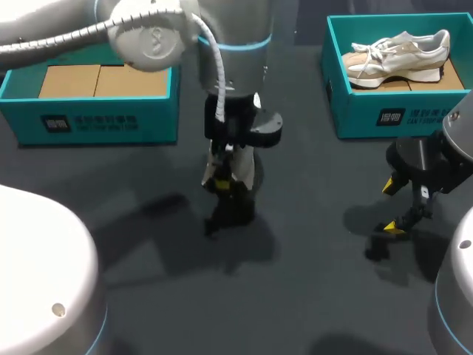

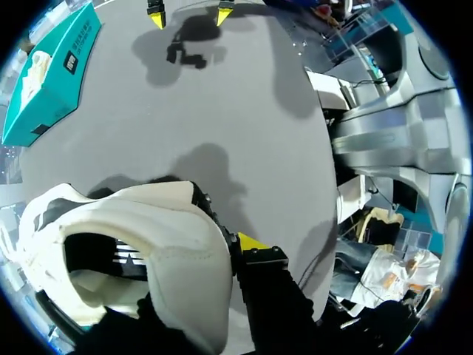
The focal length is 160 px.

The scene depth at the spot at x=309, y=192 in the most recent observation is 34.4 cm.
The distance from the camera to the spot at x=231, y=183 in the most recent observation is 29.8 cm.
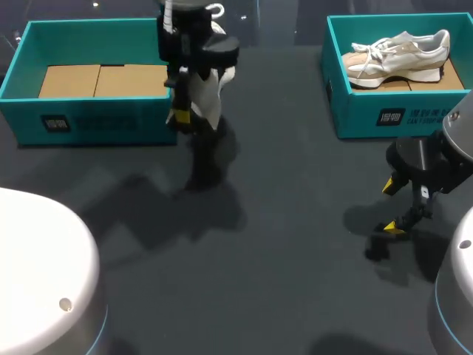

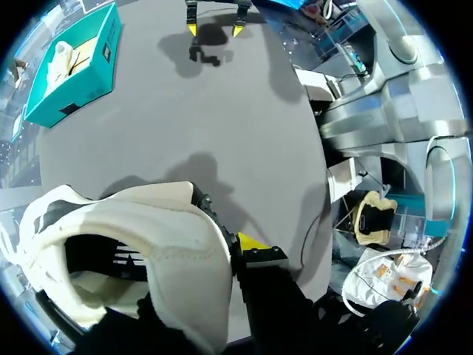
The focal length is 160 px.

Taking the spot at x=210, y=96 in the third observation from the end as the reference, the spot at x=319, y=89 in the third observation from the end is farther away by 33.2 cm.
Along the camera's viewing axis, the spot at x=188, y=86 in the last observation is 35.3 cm out.
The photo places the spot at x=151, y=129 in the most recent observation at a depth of 33.3 cm.
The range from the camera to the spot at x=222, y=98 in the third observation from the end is 28.8 cm.
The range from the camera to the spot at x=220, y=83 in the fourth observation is 37.6 cm.
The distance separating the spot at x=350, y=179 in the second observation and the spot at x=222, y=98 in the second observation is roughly 80.3 cm.
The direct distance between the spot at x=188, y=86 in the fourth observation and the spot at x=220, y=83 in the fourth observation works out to 9.0 cm.
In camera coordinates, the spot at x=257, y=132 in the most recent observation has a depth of 40.6 cm.
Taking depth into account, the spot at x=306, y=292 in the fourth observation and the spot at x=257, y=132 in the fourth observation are 67.7 cm apart.
